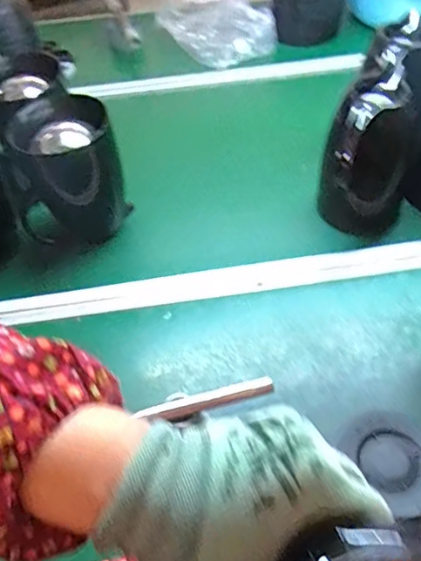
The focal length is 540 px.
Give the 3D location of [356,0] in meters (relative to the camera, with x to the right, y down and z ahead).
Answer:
(0.317, -0.606, 1.155)

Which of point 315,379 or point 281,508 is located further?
point 315,379

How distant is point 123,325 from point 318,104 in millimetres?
641

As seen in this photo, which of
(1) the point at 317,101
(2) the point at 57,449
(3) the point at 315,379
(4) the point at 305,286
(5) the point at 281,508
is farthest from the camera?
(1) the point at 317,101

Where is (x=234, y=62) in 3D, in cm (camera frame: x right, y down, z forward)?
(4.9, -45.0, 111.0)

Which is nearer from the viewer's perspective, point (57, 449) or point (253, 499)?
point (253, 499)

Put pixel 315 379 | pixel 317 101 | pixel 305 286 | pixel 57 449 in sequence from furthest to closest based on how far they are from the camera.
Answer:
pixel 317 101, pixel 305 286, pixel 315 379, pixel 57 449

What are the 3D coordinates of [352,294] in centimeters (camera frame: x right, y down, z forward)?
(19.0, 1.8, 71.0)

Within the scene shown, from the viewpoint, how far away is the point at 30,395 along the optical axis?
24.8 centimetres

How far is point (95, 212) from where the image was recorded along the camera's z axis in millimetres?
825

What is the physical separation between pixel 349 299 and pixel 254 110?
0.526 m

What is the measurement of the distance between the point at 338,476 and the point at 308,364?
433 mm

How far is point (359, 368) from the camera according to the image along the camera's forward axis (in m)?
0.641

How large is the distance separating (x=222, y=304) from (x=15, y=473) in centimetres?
49.6

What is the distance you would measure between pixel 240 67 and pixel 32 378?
990 mm

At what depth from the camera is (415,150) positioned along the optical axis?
759 mm

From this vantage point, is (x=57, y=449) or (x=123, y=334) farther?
(x=123, y=334)

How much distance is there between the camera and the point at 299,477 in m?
0.219

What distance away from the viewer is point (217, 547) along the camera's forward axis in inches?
8.58

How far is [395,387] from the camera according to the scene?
2.048 ft

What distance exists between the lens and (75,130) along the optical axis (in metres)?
0.723

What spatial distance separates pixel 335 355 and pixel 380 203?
257 mm

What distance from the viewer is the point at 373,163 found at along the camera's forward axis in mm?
747
